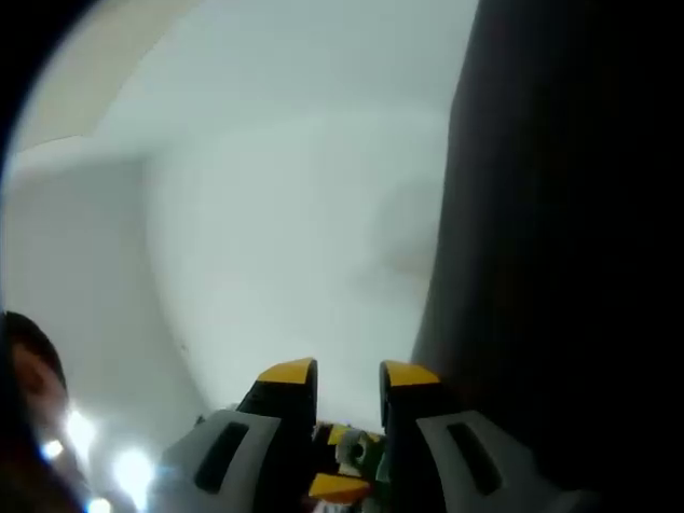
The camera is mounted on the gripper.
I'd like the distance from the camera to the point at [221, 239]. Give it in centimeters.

87.5 cm.

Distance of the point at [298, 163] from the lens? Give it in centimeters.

65.9 cm.

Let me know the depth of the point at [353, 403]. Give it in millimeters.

924 mm.

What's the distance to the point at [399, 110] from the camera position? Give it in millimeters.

508 mm.

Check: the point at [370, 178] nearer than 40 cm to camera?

No.

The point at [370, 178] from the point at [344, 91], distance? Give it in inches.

10.2 in.

